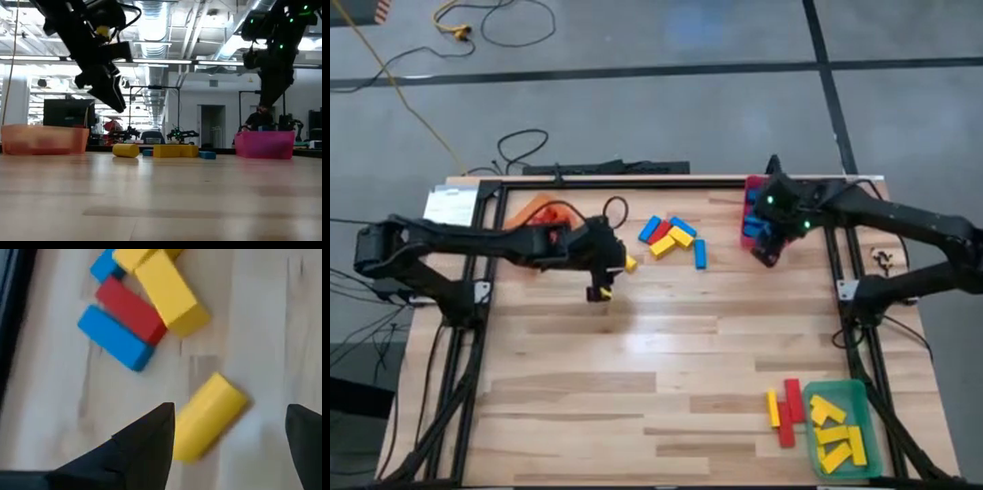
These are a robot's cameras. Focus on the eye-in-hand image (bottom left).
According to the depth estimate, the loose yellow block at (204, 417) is 19cm from the camera.
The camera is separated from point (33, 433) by 29cm.
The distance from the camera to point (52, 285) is 32cm.
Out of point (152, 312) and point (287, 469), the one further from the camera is point (152, 312).
